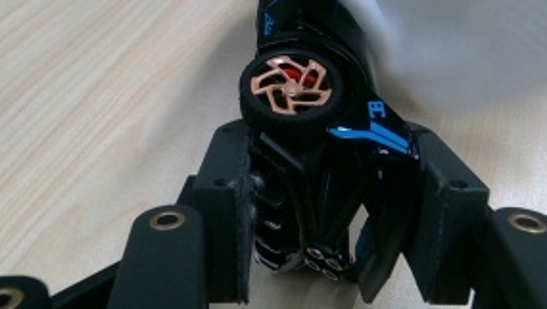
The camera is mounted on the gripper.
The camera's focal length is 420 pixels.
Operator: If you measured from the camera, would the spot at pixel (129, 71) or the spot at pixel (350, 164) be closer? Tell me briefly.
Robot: It looks like the spot at pixel (350, 164) is nearer.
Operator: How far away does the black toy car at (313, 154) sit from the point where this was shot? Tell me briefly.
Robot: 3.1in, roughly.
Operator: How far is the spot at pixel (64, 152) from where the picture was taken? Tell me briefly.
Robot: Close to 6.5in.
